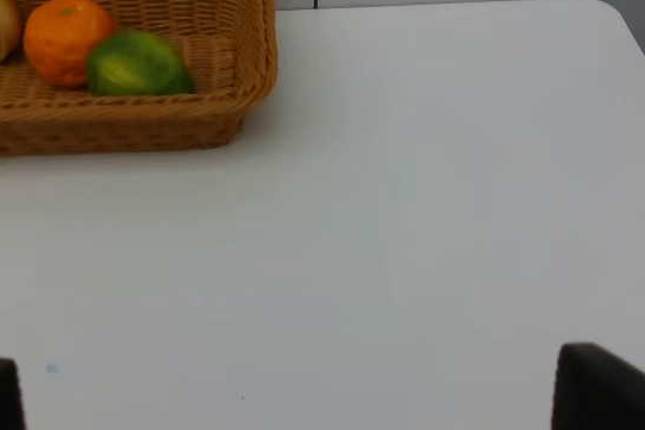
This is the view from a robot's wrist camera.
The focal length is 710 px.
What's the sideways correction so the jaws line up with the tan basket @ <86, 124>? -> Left: 12.5 cm
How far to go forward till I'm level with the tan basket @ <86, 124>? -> ~38.5 cm
